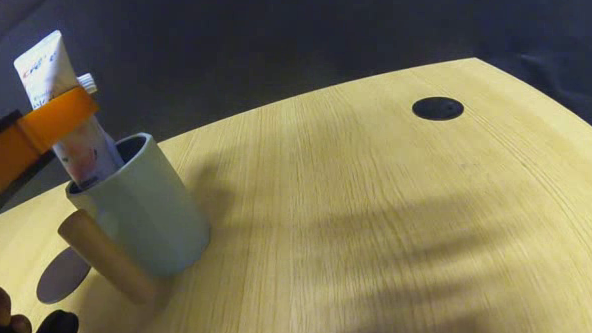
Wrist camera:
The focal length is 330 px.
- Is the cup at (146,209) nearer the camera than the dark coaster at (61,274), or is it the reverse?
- the cup
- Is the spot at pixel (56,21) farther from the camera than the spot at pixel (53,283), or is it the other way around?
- the spot at pixel (56,21)
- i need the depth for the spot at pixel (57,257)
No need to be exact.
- about 29 centimeters
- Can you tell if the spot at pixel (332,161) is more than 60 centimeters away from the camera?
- nope
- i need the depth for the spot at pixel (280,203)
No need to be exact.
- about 25 centimeters
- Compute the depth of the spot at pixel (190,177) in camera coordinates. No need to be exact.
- about 33 centimeters
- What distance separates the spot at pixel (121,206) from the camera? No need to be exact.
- about 18 centimeters
